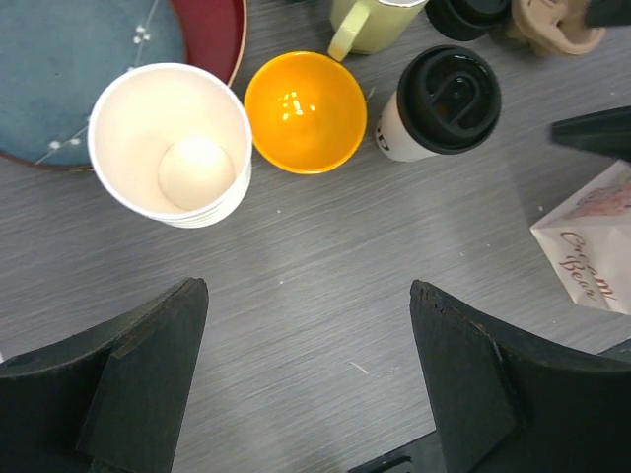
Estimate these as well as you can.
- Work out how far left or right the orange bowl at (306, 102) is from the claw.
- 0.5cm to the left
- Work out how far left or right the bag at (584, 236) is from the claw.
- 27.3cm to the right
- How far does the TCP still need to travel forward to reach the level of the orange bowl at (306, 102)?
- ~26.6cm
- fingertips to the bag at (584, 236), forward component along the gripper's pointing direction only?
- ~16.2cm
